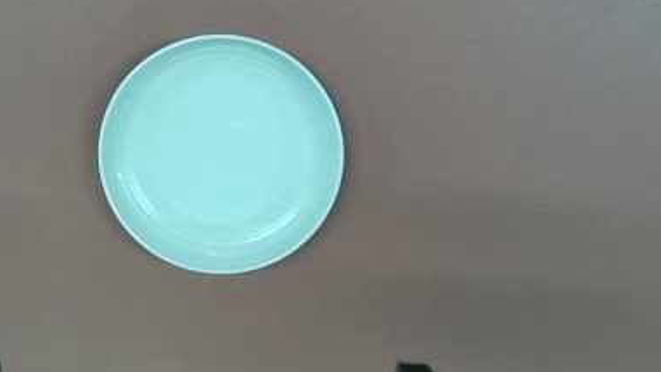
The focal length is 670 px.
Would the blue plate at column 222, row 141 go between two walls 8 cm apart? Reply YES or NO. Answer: NO.
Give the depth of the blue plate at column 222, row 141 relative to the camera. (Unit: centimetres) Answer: About 56 cm.
